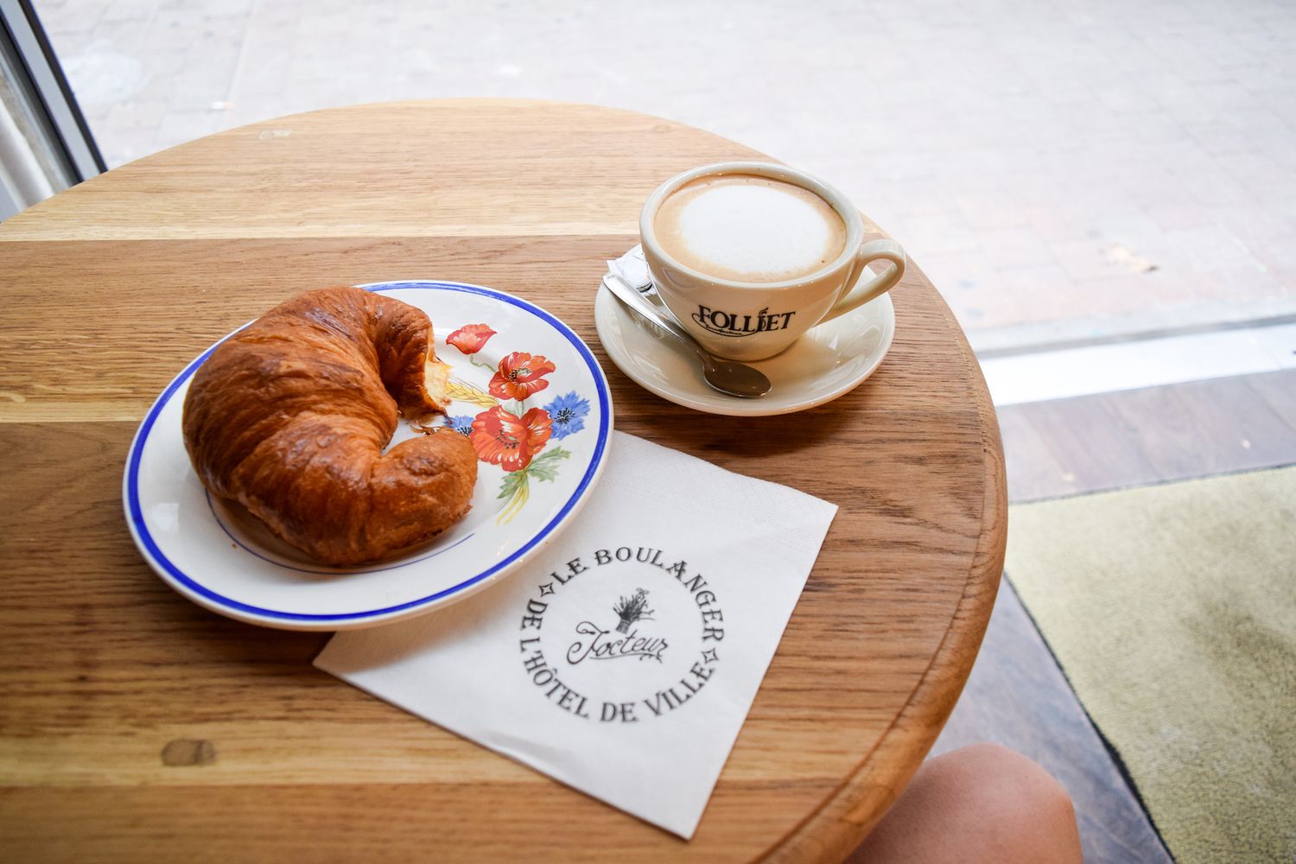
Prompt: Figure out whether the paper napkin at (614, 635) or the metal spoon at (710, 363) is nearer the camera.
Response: the paper napkin

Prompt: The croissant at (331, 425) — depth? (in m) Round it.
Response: 0.46 m

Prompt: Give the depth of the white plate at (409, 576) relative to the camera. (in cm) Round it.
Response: 43 cm

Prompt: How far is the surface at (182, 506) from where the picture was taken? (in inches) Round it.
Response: 18 in

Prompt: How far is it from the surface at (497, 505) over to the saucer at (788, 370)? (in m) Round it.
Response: 0.16 m

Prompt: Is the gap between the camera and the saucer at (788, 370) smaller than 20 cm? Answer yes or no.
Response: no

